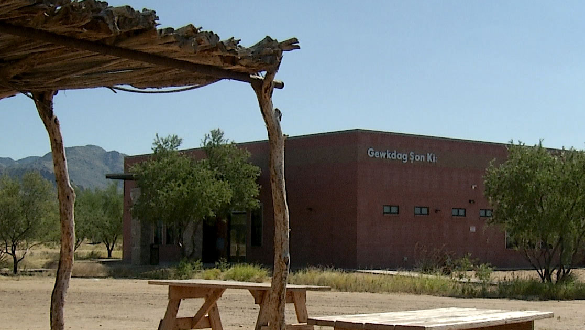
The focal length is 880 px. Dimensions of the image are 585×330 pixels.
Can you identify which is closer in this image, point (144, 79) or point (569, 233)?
point (144, 79)

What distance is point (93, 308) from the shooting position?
17413mm

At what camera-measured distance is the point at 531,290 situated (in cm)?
2398

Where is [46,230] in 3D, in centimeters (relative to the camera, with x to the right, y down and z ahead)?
(-1003, 267, 3668)

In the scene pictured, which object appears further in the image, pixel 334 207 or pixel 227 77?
pixel 334 207

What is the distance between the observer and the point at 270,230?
41.3 meters

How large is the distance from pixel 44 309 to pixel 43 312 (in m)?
0.59

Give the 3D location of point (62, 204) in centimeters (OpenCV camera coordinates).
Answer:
(-240, 42, 941)

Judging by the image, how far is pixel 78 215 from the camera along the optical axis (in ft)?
182

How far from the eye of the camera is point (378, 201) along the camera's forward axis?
38471 mm

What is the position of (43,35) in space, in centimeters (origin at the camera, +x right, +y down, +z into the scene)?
(-175, -90, 638)

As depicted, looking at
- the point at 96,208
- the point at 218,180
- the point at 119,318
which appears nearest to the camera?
the point at 119,318

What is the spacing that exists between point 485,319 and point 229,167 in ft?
107

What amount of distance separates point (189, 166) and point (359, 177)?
23.6ft

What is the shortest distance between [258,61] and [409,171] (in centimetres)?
3251

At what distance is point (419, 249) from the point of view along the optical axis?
3944 cm

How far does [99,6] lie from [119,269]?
30.4 metres

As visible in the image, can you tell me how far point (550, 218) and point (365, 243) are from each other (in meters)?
12.6

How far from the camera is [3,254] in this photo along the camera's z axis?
3650cm

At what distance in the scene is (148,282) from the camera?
10.3m

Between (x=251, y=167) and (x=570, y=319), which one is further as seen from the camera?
(x=251, y=167)

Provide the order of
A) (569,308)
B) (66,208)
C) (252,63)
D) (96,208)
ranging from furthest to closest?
(96,208), (569,308), (66,208), (252,63)

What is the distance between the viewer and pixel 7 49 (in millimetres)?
6857
